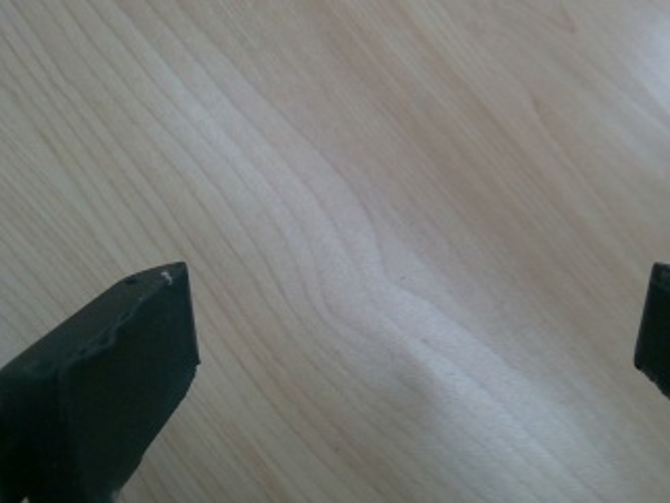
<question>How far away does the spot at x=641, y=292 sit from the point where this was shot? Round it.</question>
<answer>approx. 18cm</answer>
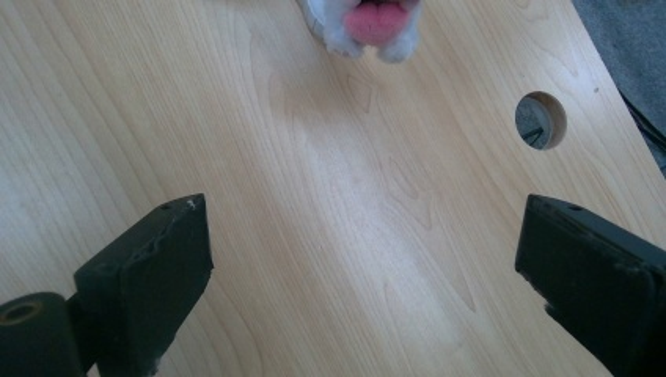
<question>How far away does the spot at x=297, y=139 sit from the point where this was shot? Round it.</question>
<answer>approx. 24cm</answer>
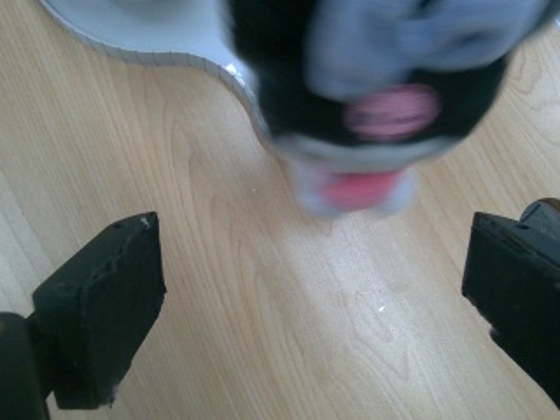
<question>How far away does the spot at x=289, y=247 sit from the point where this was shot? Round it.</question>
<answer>approx. 23cm</answer>
